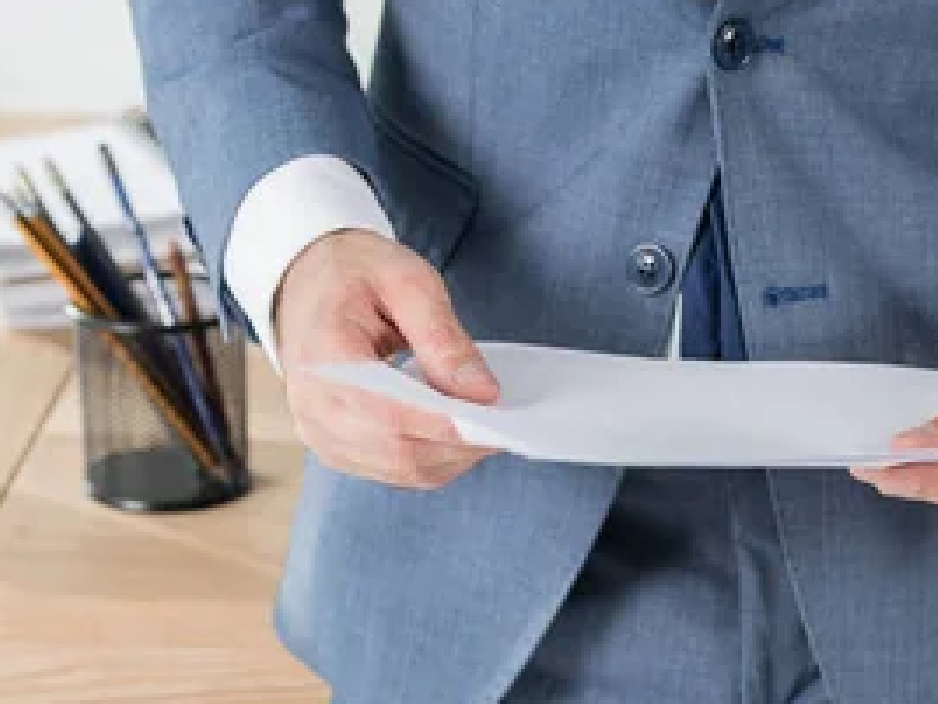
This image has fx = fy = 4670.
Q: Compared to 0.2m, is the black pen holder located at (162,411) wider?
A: no
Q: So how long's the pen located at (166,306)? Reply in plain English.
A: My estimate is 0.14m.
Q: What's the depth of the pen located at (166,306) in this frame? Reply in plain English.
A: The depth is 2.03m.
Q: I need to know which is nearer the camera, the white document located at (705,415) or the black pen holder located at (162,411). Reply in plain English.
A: Should be the white document.
